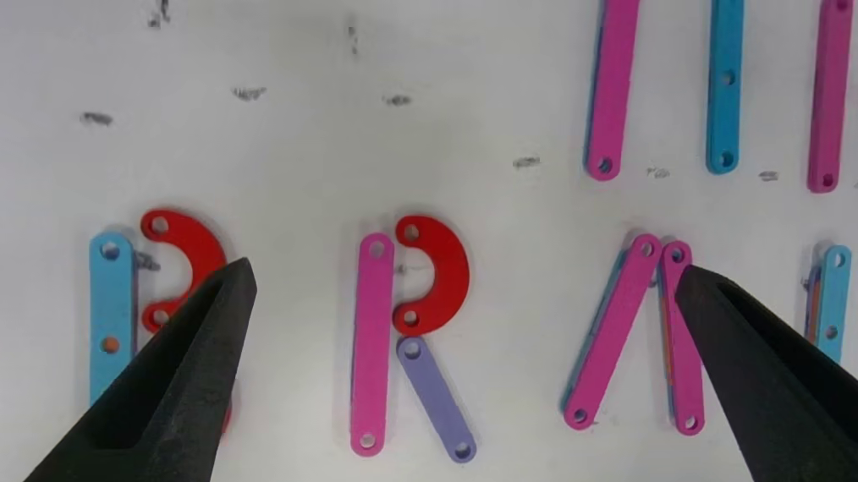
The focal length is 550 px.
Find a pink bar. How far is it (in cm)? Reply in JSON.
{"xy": [376, 246], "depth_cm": 31.5}
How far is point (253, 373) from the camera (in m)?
0.32
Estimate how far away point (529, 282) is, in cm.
34.1
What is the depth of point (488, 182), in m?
0.33
